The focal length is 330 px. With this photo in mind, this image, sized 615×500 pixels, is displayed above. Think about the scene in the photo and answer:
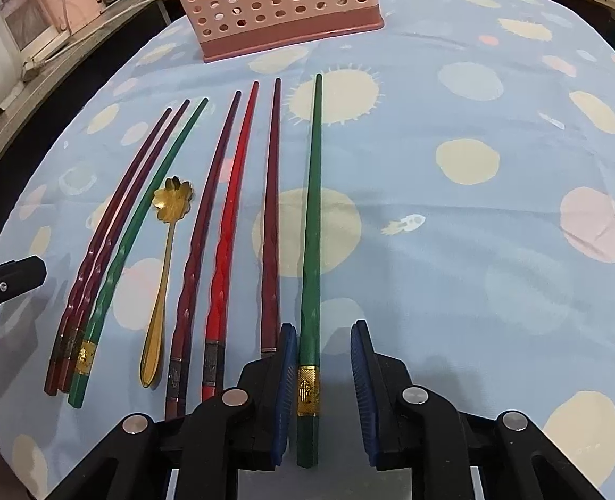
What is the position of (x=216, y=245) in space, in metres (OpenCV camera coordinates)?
(-0.047, -0.002, 0.167)

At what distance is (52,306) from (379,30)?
0.348 m

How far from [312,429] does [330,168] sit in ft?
0.423

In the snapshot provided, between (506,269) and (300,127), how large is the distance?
0.478ft

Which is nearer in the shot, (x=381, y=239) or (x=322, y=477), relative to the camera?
(x=322, y=477)

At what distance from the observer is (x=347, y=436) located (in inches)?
4.29

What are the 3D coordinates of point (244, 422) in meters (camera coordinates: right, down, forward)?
(-0.016, 0.042, 0.072)

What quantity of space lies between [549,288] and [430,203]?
0.231 feet

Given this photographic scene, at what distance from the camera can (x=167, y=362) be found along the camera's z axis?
13.9 cm

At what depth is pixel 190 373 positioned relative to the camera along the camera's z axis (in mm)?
134

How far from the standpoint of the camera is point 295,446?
11.0cm

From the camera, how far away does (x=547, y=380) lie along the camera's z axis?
9.7cm

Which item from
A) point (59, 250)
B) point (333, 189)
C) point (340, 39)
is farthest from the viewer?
point (340, 39)

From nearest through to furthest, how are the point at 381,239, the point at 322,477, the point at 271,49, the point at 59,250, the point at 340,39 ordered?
the point at 322,477 → the point at 381,239 → the point at 59,250 → the point at 340,39 → the point at 271,49

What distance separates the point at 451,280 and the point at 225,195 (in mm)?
128

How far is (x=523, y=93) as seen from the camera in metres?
0.175

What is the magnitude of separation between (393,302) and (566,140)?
15.5 centimetres

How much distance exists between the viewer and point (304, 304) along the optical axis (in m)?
0.139

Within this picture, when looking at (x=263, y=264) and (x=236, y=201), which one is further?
(x=236, y=201)

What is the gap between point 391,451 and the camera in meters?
0.062

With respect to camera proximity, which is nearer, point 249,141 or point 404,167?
point 404,167

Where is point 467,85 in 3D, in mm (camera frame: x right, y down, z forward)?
(109, -114, 188)

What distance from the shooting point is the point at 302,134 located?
0.195m
